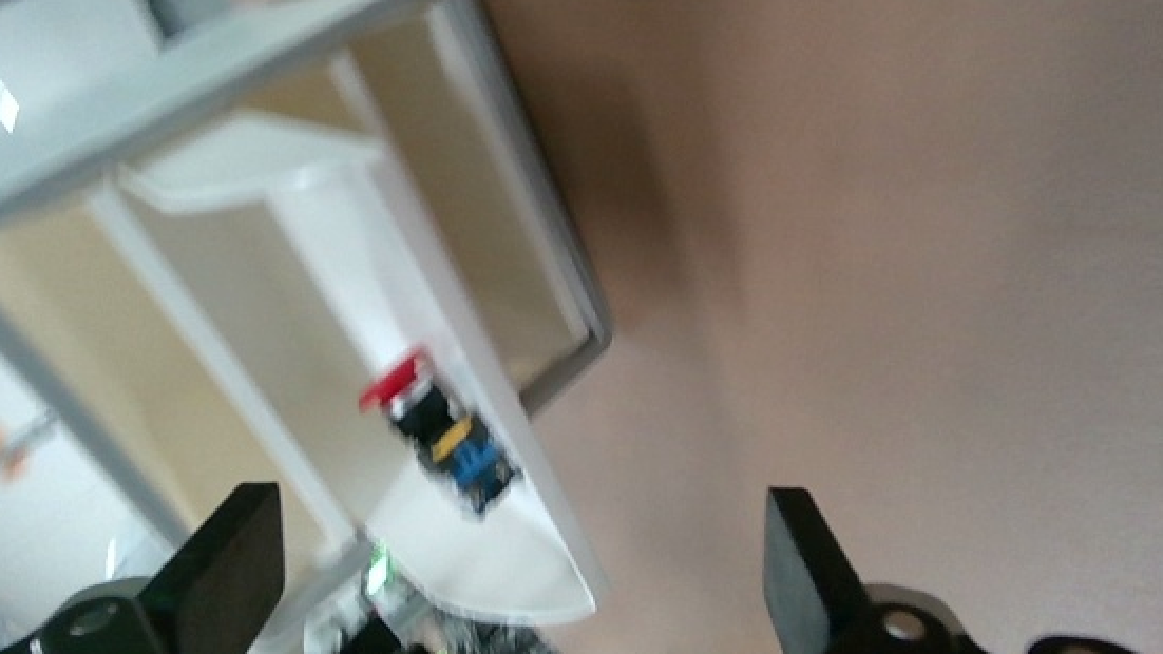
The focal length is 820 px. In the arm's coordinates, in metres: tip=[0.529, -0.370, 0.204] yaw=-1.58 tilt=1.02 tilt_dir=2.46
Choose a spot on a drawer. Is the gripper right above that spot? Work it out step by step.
Drawer: at (492, 235)
Going straight down, the gripper lands at: (999, 73)
Gap right in the picture: about -0.254 m
Gap up in the picture: about -0.253 m
Picture right, in the arm's axes = (cos(yaw), sin(yaw)) = (cos(-1.58), sin(-1.58)) = (-0.009, -1.000)
Picture up, in the arm's axes = (-sin(yaw), cos(yaw)) = (1.000, -0.009)
Move = gap right * picture right + gap up * picture up = -0.254 * (-0.009, -1.000) + (-0.253) * (1.000, -0.009) = (-0.251, 0.256) m
Target = tip + move = (0.529, -0.370) + (-0.251, 0.256) = (0.278, -0.114) m
Length of the move = sqrt((-0.251)^2 + 0.256^2) = 0.359 m
Lined up (within 0.02 m)? 0.359 >= 0.02, so no
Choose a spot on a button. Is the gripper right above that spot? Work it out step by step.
Button: at (437, 422)
Going straight down, the gripper lands at: (999, 73)
Gap right in the picture: about -0.126 m
Gap up in the picture: about -0.177 m
Picture right, in the arm's axes = (cos(yaw), sin(yaw)) = (cos(-1.58), sin(-1.58)) = (-0.009, -1.000)
Picture up, in the arm's axes = (-sin(yaw), cos(yaw)) = (1.000, -0.009)
Move = gap right * picture right + gap up * picture up = -0.126 * (-0.009, -1.000) + (-0.177) * (1.000, -0.009) = (-0.176, 0.128) m
Target = tip + move = (0.529, -0.370) + (-0.176, 0.128) = (0.353, -0.242) m
Length of the move = sqrt((-0.176)^2 + 0.128^2) = 0.218 m
Lined up (within 0.02 m)? 0.218 >= 0.02, so no
